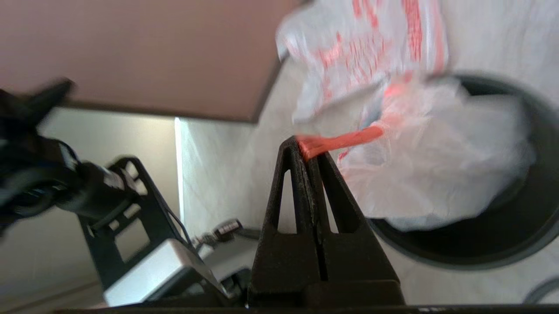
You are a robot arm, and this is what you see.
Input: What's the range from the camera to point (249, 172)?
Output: Point (249, 172) lies at roughly 0.984 metres from the camera.
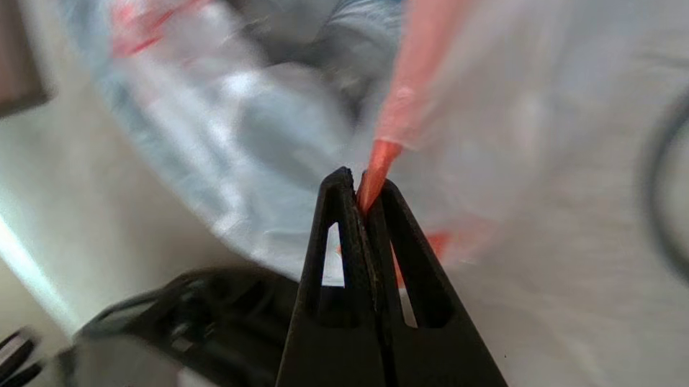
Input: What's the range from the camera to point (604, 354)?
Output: Point (604, 354) lies at roughly 0.505 metres from the camera.
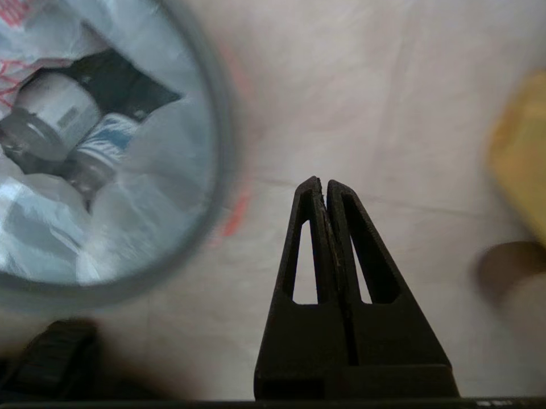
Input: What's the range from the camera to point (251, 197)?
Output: Point (251, 197) lies at roughly 0.552 metres from the camera.
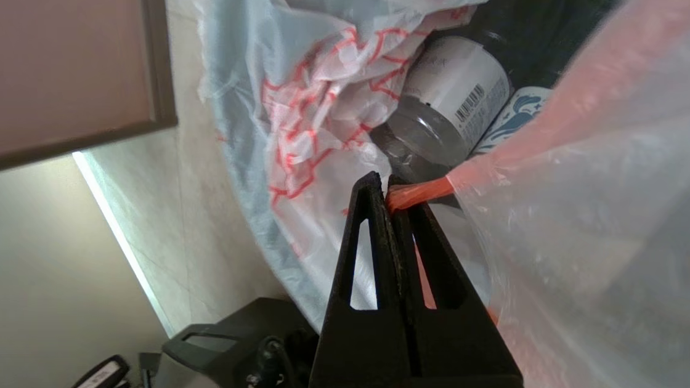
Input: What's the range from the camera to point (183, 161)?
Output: Point (183, 161) lies at roughly 0.760 metres from the camera.
